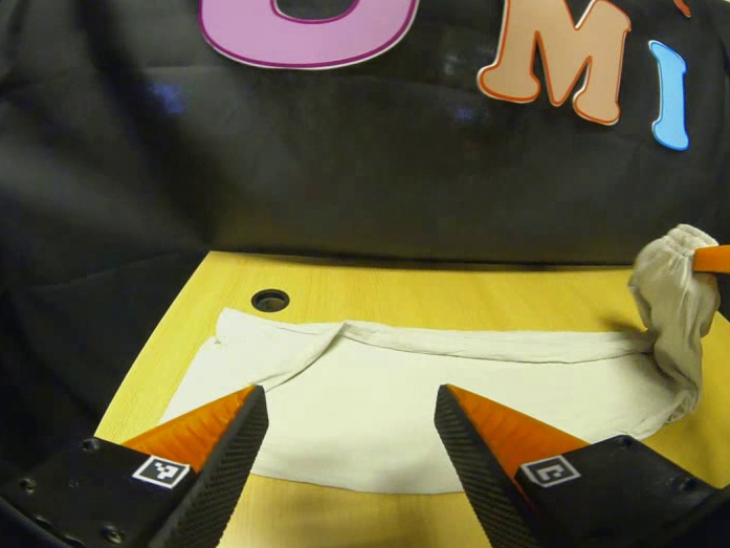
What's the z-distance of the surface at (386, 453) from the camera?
8.1 cm
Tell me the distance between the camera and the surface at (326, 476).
7.4 cm
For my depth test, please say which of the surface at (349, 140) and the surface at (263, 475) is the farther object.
The surface at (349, 140)
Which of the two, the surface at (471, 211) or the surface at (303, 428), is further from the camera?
The surface at (471, 211)
